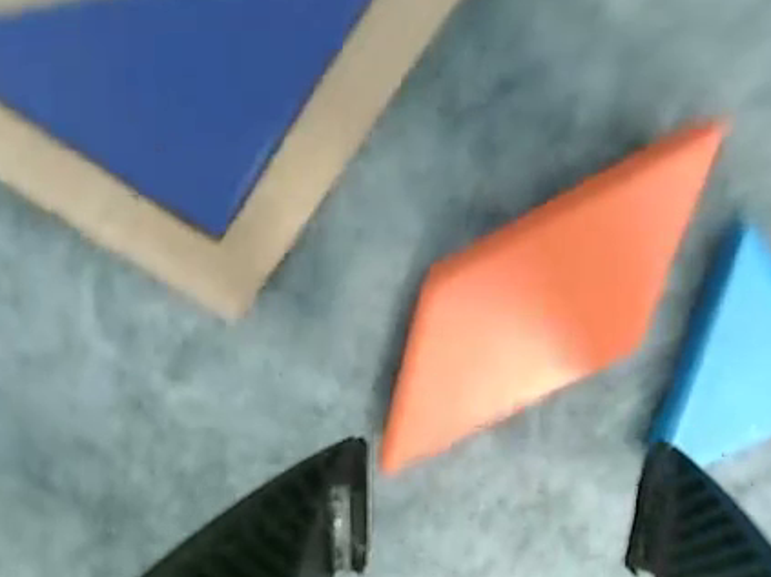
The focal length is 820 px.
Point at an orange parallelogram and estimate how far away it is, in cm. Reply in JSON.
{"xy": [545, 301], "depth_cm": 12.3}
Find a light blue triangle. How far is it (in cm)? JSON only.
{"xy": [748, 354], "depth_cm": 12.7}
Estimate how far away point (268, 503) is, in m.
0.105
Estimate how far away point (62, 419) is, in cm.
14.5
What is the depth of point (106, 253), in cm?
13.2
